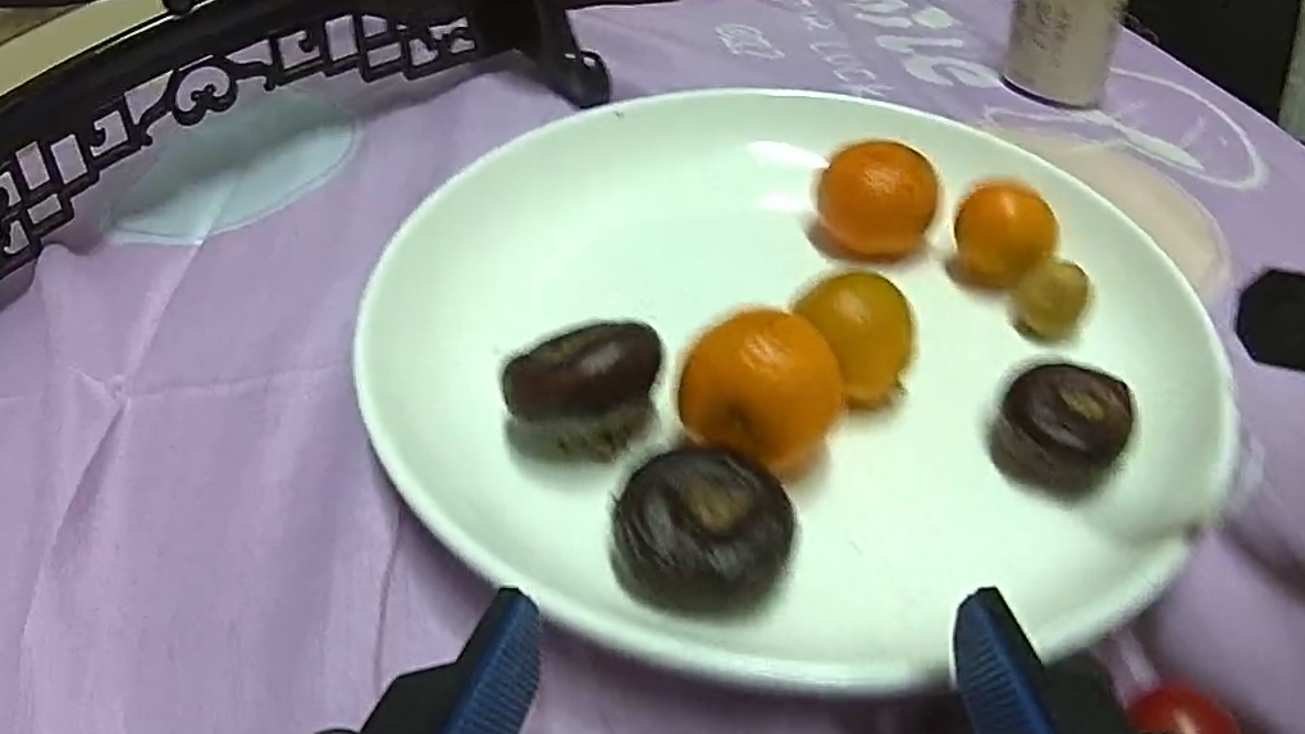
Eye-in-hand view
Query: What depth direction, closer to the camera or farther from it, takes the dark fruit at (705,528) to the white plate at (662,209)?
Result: Farther
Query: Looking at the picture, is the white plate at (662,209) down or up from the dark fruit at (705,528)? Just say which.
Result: Up
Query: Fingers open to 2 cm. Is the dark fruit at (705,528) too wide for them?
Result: Yes
